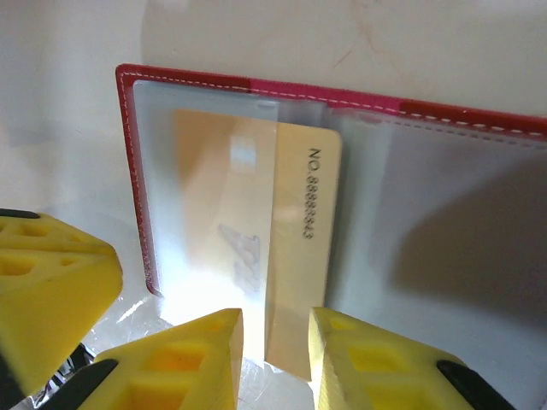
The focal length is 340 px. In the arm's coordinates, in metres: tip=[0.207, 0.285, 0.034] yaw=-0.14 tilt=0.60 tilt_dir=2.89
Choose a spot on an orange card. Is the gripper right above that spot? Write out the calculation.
Orange card: at (303, 257)
Going straight down, the gripper lands at: (299, 300)
Offset right in the image ≈ 0.001 m
Offset up in the image ≈ 0.016 m
Image right, in the arm's axes = (cos(yaw), sin(yaw)) = (cos(-0.14), sin(-0.14)) = (0.990, -0.140)
Image up, in the arm's axes = (-sin(yaw), cos(yaw)) = (0.140, 0.990)
Move = offset right × image right + offset up × image up = 0.001 × (0.990, -0.140) + 0.016 × (0.140, 0.990) = (0.003, 0.016) m
Target = tip + move = (0.207, 0.285) + (0.003, 0.016) = (0.210, 0.301) m
Length of the move = √(0.003² + 0.016²) = 0.016 m
Lined up (within 0.02 m)? 0.016 < 0.02, so yes
